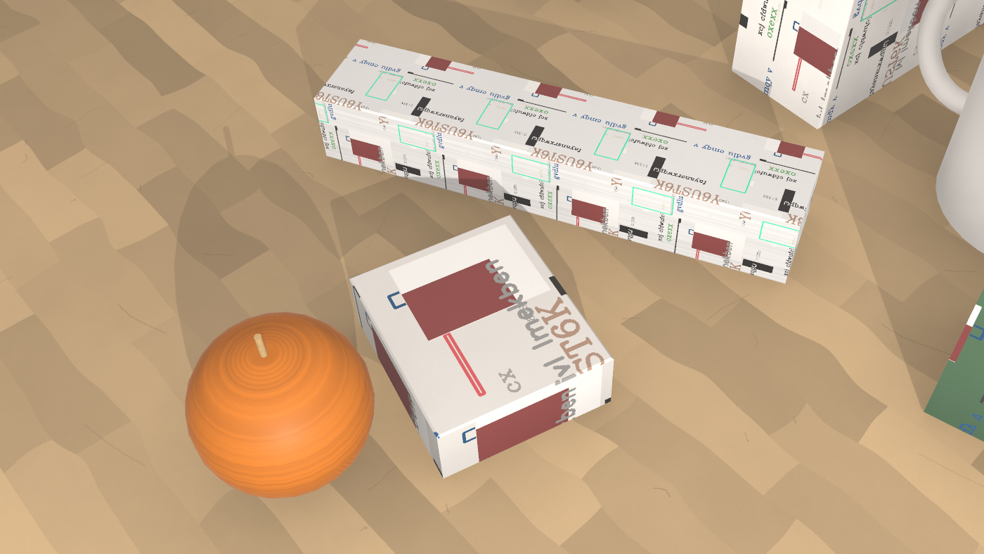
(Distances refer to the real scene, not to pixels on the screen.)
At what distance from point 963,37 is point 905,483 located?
269 mm

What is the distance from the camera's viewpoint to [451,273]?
0.429 metres

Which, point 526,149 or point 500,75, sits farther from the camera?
point 500,75

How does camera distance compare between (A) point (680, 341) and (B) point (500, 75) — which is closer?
(A) point (680, 341)

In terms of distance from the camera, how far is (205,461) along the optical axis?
37.6 cm

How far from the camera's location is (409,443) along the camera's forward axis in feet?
1.360

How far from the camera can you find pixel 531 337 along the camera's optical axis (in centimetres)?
40.7

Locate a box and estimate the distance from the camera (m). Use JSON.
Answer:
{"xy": [573, 157], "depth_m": 0.457}

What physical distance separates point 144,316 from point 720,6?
33.5cm

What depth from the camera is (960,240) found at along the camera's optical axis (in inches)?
18.40

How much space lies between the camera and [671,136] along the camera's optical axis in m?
0.462

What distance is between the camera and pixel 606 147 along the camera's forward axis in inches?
18.09

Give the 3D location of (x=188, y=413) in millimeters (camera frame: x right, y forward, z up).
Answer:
(-105, 375, -47)

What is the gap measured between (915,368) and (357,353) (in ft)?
0.717

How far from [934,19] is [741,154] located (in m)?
0.109

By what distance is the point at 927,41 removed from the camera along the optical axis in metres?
0.481

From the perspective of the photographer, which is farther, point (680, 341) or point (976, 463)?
point (680, 341)

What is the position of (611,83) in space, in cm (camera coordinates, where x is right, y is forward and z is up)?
(6.0, 54.3, 9.7)
